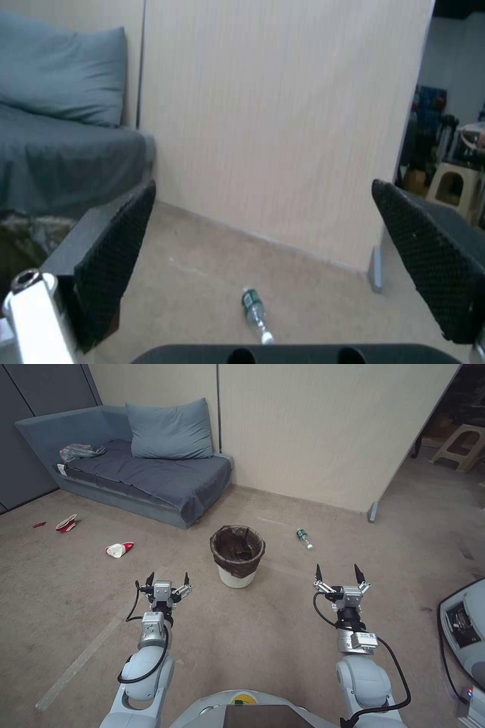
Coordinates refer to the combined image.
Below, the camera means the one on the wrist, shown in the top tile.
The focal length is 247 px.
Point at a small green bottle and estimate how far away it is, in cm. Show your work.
Position in the image: (255, 311)
Edges: (246, 319), (266, 313)
Size in the image = √((266 − 246)² + (319 − 313)²) = 21 px
True size ≈ 6.1 cm
Depth = focal length × true size ÷ size in the image = 247 × 6.1 ÷ 21 = 71.7 cm
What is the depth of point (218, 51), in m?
1.190
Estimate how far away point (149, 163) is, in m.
1.333
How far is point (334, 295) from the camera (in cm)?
93.0
